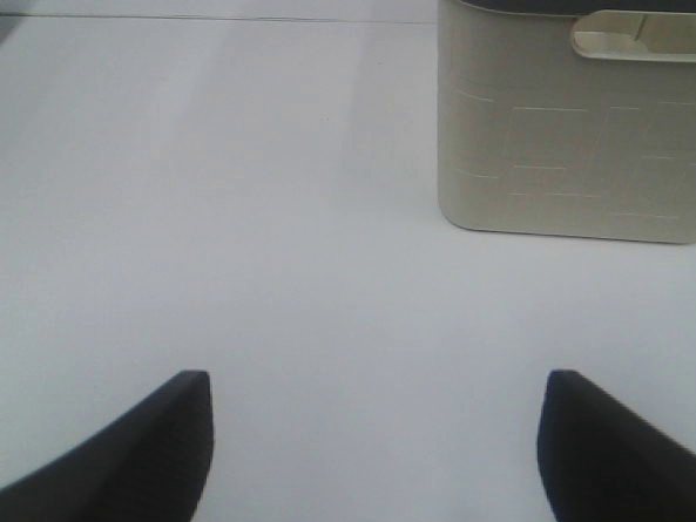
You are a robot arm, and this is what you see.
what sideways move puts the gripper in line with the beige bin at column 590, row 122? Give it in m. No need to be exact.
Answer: right: 0.14
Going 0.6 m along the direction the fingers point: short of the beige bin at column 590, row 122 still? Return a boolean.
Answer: False
